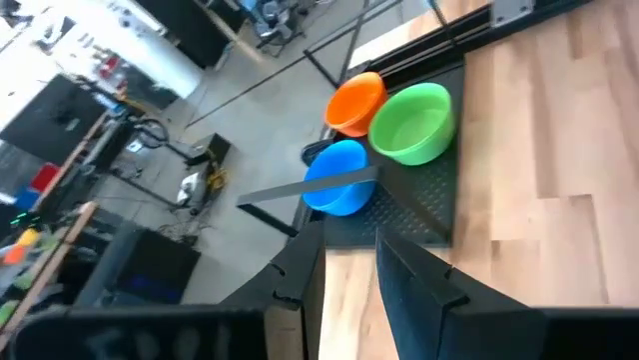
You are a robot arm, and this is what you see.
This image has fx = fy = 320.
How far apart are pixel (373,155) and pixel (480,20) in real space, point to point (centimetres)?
27.9 cm
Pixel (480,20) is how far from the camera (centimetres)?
52.1 cm
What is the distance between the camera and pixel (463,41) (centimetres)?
51.0 cm
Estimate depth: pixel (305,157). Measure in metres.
0.626 m
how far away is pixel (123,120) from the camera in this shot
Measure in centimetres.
274.9 cm
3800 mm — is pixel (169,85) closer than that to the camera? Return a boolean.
false
